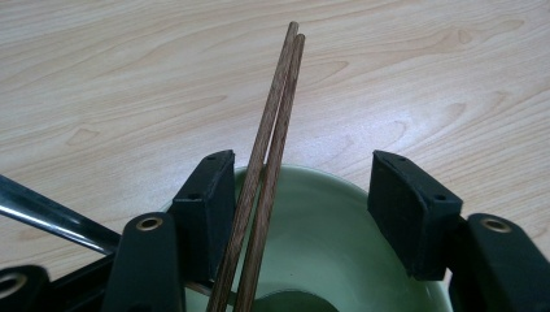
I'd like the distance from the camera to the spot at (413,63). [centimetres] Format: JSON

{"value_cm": 22.1}

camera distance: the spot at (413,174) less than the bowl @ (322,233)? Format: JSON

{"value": true}

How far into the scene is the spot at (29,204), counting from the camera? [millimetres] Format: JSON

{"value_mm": 82}

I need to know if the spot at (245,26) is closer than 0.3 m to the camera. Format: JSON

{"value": true}

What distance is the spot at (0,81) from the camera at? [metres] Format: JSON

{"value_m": 0.209}

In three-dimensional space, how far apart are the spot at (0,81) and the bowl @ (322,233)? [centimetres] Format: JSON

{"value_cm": 25.7}

